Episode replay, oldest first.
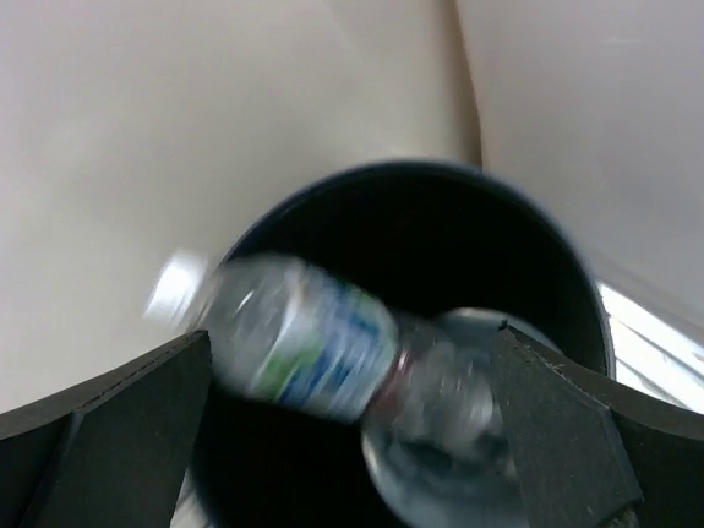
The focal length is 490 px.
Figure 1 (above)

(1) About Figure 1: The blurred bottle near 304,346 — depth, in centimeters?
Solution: 25.4 centimeters.
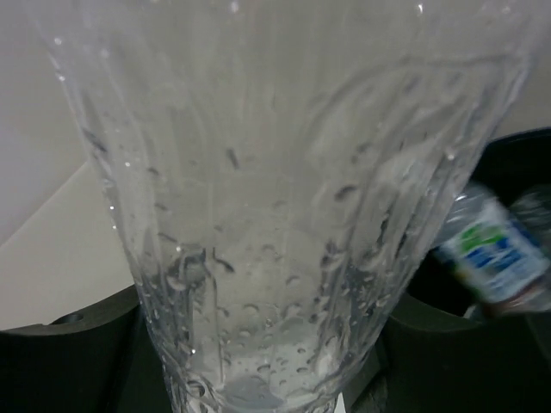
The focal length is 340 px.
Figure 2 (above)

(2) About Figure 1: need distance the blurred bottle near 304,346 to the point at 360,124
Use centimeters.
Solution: 21.2 centimeters.
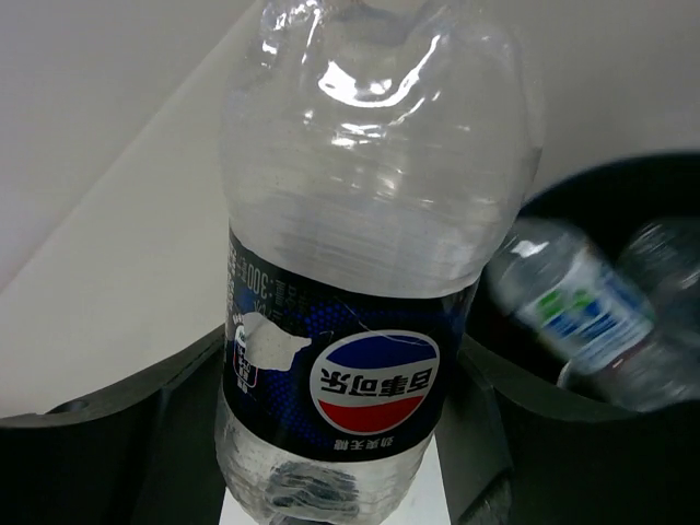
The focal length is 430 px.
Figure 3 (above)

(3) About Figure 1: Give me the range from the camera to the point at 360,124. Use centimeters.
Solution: 39.4 centimeters.
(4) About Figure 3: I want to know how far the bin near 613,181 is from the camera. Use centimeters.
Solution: 30.3 centimeters.
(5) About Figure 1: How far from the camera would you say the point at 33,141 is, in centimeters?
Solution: 25.6 centimeters.
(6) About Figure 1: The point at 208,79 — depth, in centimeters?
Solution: 29.5 centimeters.
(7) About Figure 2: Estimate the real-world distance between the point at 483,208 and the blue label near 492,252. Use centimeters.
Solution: 3.6 centimeters.
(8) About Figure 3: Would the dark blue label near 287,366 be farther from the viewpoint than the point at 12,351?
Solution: Nope.
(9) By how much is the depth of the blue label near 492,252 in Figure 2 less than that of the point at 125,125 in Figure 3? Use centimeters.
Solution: 5.8 centimeters.
